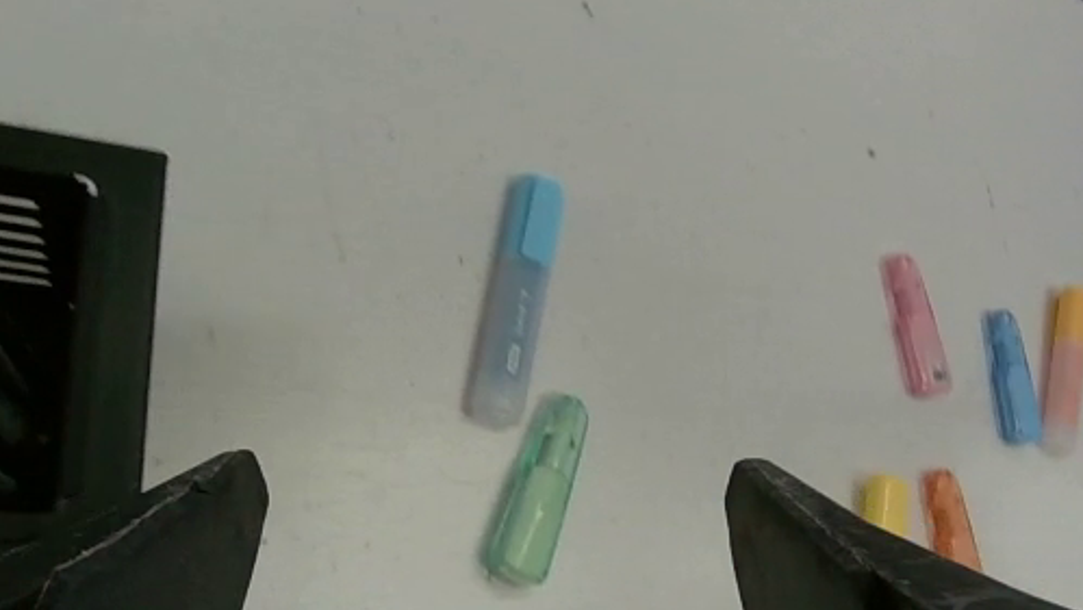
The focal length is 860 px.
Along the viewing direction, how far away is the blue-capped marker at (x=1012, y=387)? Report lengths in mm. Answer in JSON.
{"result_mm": 523}
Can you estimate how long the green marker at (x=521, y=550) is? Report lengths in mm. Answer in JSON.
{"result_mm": 85}
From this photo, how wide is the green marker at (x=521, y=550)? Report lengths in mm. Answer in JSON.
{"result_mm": 24}
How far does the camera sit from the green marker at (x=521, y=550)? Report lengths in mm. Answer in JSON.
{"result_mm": 351}
